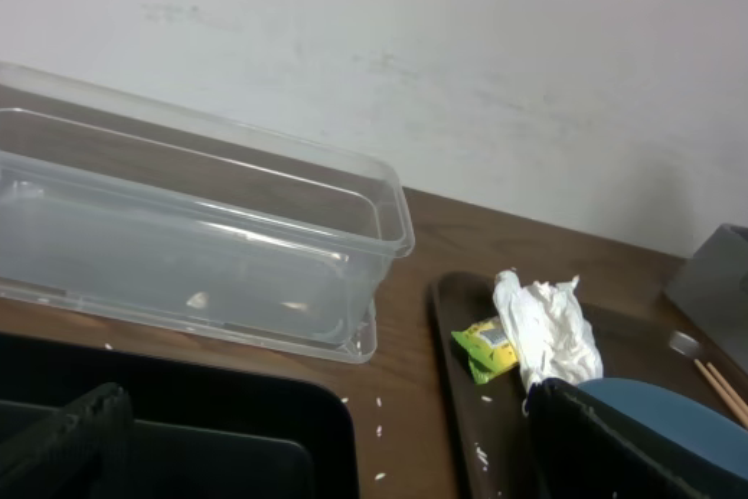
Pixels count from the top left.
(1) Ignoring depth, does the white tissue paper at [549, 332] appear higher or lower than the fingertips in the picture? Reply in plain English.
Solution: In the picture, the white tissue paper at [549, 332] appears higher than the fingertips.
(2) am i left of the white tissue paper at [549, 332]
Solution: Yes
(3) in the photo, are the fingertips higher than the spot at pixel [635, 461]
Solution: Yes.
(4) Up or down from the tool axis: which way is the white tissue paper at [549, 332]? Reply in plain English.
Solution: It's down in the gripper's frame.
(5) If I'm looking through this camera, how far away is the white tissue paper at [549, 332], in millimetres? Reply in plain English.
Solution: Close to 357 mm.
